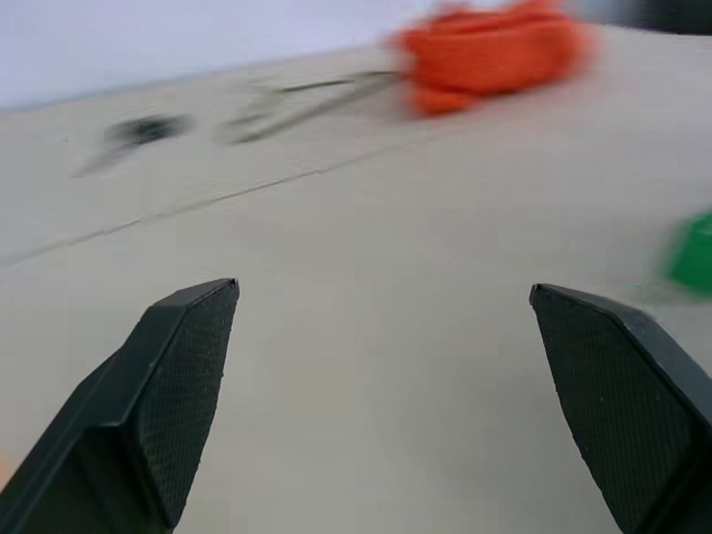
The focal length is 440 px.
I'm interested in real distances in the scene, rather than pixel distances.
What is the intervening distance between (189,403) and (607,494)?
0.233 ft

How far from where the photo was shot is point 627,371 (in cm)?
6.9

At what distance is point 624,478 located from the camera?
6.9 cm

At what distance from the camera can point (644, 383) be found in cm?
6.6

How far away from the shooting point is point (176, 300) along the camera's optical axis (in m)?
0.08

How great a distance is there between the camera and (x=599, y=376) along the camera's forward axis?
76mm

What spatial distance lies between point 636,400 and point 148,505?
0.07 meters

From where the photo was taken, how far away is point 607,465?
73mm

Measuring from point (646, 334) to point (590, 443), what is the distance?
2.2 cm

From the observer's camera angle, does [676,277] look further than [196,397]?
Yes

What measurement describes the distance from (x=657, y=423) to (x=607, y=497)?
0.02 m

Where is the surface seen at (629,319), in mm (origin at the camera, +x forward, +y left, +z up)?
(74, -46, -9)

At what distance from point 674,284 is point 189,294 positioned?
260 millimetres

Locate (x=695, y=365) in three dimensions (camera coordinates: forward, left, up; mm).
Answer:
(65, -51, -15)

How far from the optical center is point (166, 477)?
0.06 meters

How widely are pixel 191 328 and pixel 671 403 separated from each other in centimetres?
7.3

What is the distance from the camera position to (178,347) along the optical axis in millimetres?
69

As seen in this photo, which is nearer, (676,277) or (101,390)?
(101,390)

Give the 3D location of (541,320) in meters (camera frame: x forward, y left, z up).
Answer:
(0.100, -0.042, -0.012)

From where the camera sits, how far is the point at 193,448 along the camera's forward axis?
0.243ft
